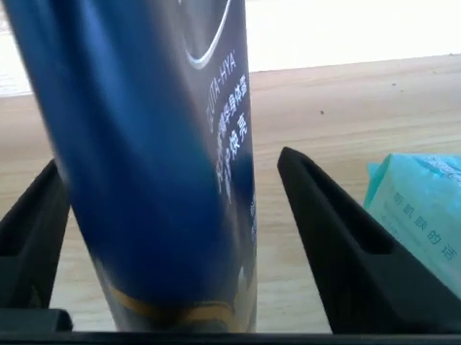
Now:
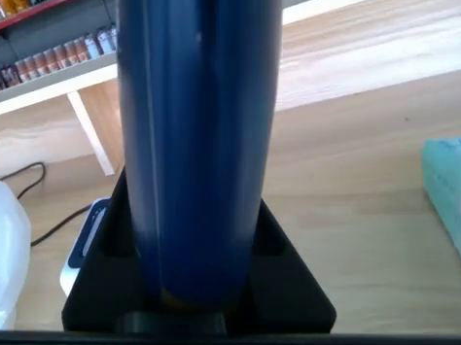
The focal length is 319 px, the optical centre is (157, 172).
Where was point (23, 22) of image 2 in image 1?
out of view
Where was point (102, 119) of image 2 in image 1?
out of view
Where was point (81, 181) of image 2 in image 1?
out of view
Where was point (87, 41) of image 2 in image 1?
out of view
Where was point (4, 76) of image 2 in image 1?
out of view
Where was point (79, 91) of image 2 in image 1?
out of view
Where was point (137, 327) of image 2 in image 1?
on the gripper
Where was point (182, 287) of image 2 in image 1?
on the gripper
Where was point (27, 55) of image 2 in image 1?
out of view
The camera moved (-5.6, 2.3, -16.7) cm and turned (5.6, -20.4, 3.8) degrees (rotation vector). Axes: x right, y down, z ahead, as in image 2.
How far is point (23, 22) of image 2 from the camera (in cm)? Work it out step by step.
Match in image 1: out of view, so can't triangulate
Depth ≈ 188.2 cm
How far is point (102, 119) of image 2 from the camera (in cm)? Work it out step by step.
Match in image 1: out of view, so can't triangulate
Depth ≈ 53.6 cm
